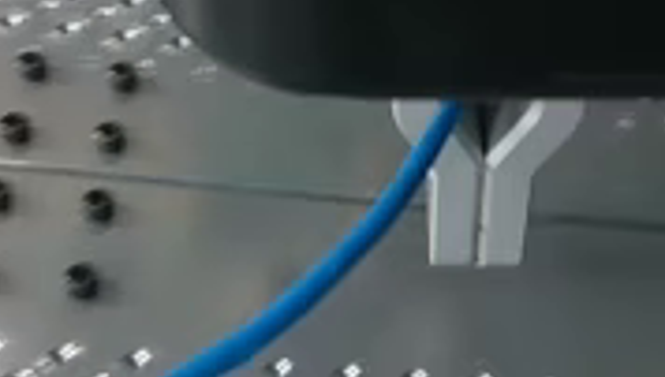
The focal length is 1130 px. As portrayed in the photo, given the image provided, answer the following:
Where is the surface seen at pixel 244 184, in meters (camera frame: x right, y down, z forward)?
(-0.029, -0.001, 0.374)

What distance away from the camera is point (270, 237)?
0.36 meters

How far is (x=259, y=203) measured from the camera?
37.0cm

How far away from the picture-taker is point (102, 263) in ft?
1.13

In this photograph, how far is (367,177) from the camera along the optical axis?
385 mm

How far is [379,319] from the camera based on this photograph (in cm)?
34.4

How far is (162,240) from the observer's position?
1.159 ft

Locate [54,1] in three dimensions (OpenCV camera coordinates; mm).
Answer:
(-102, -69, 423)

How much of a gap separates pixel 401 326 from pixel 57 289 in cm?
10.2

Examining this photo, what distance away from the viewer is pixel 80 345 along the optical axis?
0.32 meters

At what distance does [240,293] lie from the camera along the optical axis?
0.34 meters

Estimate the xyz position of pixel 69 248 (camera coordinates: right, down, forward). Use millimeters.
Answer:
(-79, 18, 346)

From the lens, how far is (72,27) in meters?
0.42

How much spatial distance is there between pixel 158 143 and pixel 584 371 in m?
0.16
